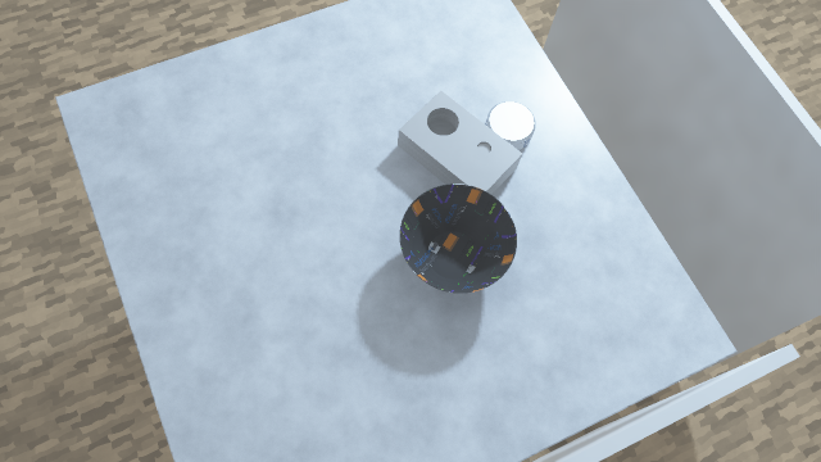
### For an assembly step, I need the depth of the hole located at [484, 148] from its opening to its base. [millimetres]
Approx. 6mm

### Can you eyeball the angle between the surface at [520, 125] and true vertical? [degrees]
Approx. 90 degrees

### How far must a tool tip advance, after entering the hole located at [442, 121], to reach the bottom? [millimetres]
Approx. 37mm

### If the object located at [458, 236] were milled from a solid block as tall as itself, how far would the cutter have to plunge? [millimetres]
Approx. 78mm

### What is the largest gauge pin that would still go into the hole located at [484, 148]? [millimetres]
Approx. 24mm

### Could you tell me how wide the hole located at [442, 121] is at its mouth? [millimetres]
Approx. 54mm

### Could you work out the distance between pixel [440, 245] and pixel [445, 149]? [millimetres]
Approx. 160mm

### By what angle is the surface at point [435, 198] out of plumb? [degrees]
Approx. 25 degrees

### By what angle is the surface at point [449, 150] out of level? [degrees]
Approx. 0 degrees

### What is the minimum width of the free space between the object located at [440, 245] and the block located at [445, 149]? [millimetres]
Approx. 15mm

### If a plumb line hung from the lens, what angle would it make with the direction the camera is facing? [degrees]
Approx. 23 degrees

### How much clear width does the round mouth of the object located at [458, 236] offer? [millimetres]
Approx. 177mm

